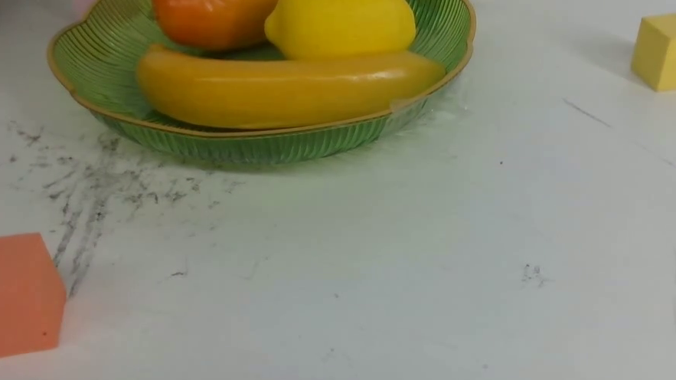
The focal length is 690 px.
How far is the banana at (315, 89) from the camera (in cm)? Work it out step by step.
Real span ≈ 15.8 cm
Edge pixels: (139, 85), (421, 93)
Span in the image = √((421 − 139)² + (93 − 85)²) = 282 px
Distance from the camera = focal length × real span ÷ span in the image = 690 × 15.8 ÷ 282 = 38.7 cm
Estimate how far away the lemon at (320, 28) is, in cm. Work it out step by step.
Real span ≈ 8.6 cm
Edge pixels: (265, 28), (415, 28)
Span in the image = 415 − 265 = 150 px
Distance from the camera = focal length × real span ÷ span in the image = 690 × 8.6 ÷ 150 = 39.6 cm
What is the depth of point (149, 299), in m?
0.30
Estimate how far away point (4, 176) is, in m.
0.37
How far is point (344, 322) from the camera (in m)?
0.29
